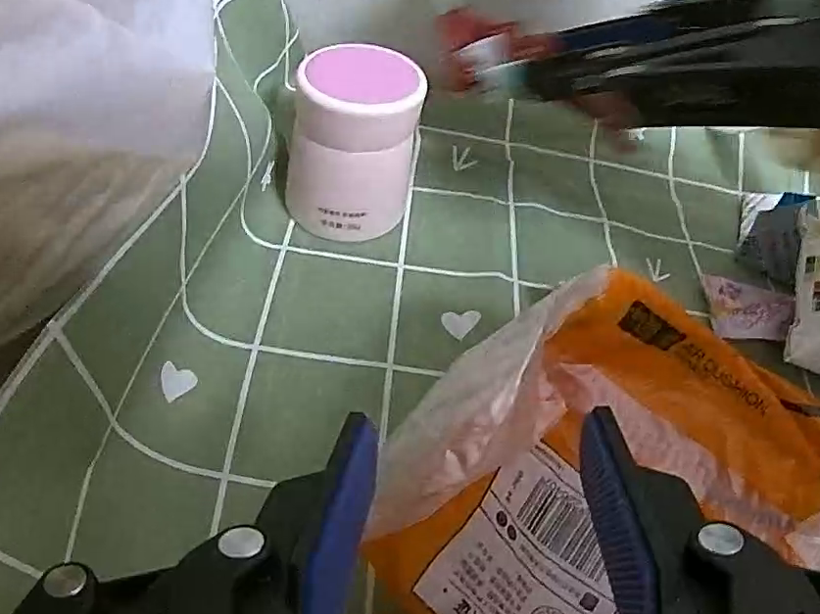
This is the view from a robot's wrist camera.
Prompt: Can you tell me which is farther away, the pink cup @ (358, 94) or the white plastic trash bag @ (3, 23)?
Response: Comparing the white plastic trash bag @ (3, 23) and the pink cup @ (358, 94), the more distant object is the pink cup.

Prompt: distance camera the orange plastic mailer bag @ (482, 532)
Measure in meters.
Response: The estimated depth of the orange plastic mailer bag @ (482, 532) from the camera is 0.145 meters.

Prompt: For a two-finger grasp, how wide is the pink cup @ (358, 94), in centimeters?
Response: The pink cup @ (358, 94) is approximately 4.5 centimeters in width.

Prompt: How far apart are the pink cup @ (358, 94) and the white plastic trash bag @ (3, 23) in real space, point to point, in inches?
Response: A string stretched from the pink cup @ (358, 94) to the white plastic trash bag @ (3, 23) would measure 5.6 inches.

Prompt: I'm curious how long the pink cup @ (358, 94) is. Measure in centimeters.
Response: The object referred to as the pink cup @ (358, 94) is roughly 7.9 centimeters long.

